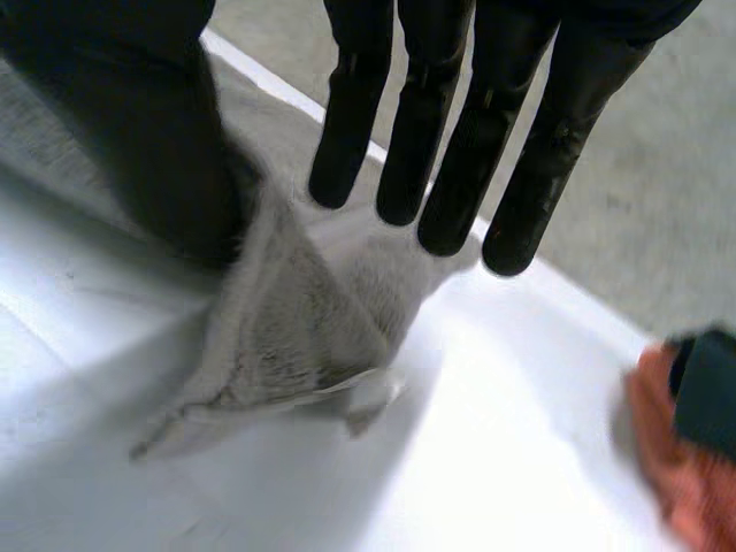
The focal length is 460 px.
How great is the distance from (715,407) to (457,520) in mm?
139

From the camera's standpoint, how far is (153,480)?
4.53 inches

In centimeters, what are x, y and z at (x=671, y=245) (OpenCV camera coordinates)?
(36.7, -3.2, 53.8)

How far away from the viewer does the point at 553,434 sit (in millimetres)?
234

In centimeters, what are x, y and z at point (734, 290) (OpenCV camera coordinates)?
(43.4, 2.1, 52.5)

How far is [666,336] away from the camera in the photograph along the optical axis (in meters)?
0.565

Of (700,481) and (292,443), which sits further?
(700,481)

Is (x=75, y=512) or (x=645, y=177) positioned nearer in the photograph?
(x=75, y=512)

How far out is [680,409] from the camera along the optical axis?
8.38 inches

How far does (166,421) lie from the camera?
12.9 centimetres

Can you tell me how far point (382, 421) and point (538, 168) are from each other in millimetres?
110

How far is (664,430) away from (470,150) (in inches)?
9.08

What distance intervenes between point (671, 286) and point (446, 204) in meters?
0.547

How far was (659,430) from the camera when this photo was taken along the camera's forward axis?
0.260 metres

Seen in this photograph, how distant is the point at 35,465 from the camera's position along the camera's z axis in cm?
10.4

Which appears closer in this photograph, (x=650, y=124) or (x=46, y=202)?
(x=46, y=202)

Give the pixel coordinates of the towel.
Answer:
(298,335)

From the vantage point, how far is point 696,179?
512 millimetres
